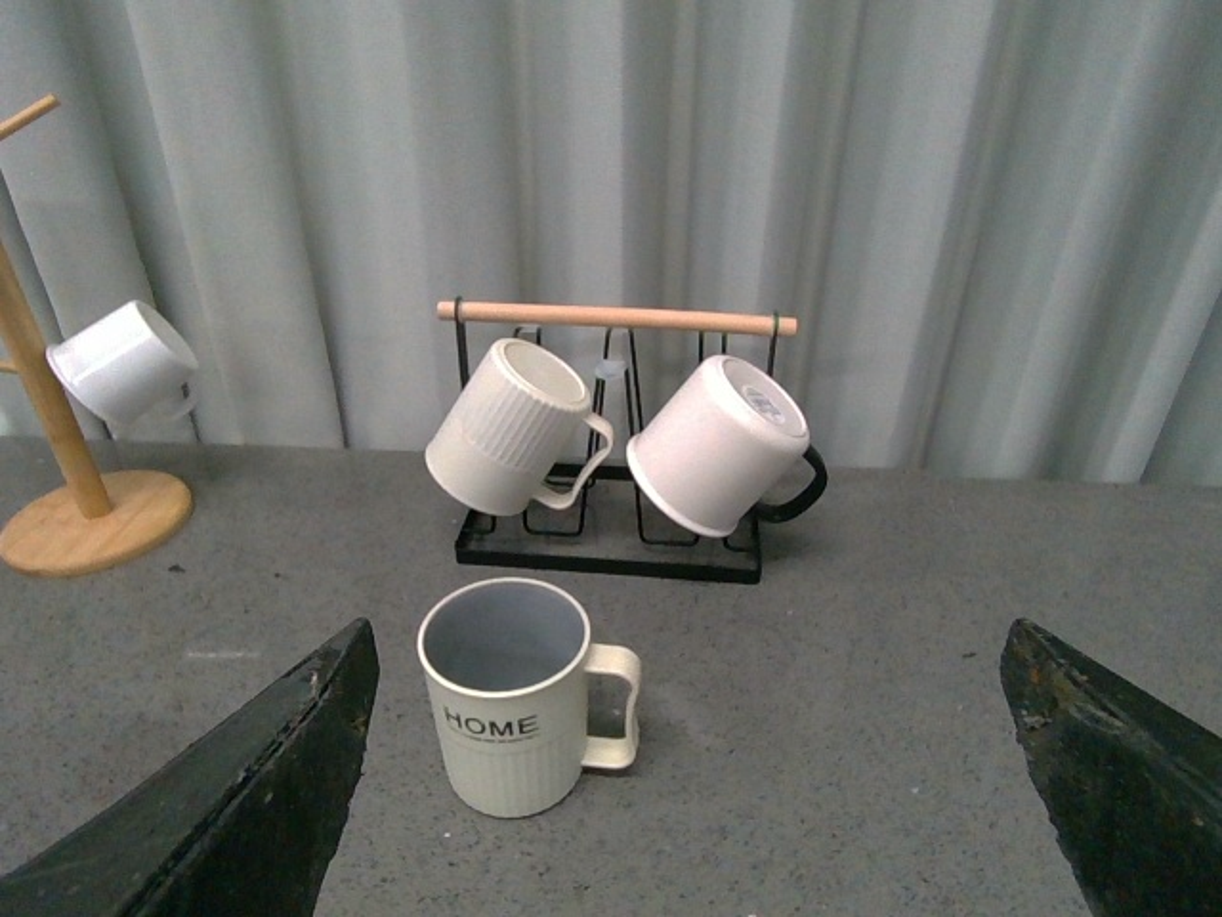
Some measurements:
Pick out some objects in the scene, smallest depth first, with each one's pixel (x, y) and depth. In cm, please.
1. white mug: [506, 661], 43.4 cm
2. white mug: [730, 432], 46.4 cm
3. white mug: [493, 451], 49.5 cm
4. white mug: [130, 362], 53.4 cm
5. wooden mug tree: [98, 520], 59.7 cm
6. black dish rack: [611, 528], 60.7 cm

